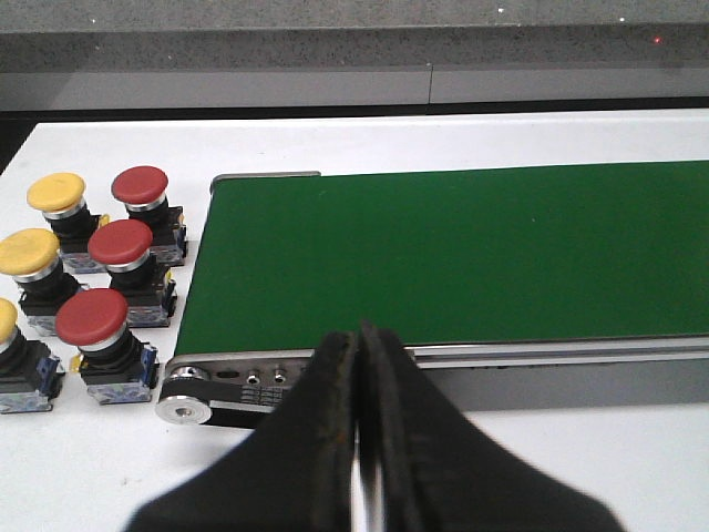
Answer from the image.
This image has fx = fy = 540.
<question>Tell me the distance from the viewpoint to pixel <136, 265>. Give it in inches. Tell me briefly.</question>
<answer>Depth: 13.7 in.</answer>
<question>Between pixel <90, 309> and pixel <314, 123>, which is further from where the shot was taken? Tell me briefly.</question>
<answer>Pixel <314, 123> is the farther one.</answer>
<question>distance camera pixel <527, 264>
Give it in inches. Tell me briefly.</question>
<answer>13.0 in or so.</answer>
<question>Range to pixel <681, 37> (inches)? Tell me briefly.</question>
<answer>The depth is 20.4 in.</answer>
